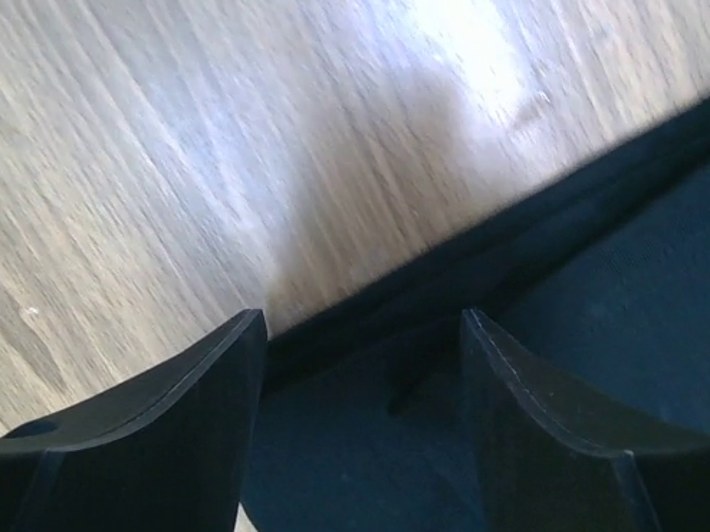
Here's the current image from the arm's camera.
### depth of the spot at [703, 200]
145 mm

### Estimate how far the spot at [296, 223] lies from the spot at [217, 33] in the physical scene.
53 mm

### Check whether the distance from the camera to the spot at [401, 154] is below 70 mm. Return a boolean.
false

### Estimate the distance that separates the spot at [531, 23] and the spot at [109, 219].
124 mm

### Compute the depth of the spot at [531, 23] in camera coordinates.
137 mm

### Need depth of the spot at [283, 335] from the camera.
164 mm

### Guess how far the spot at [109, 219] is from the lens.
160 mm

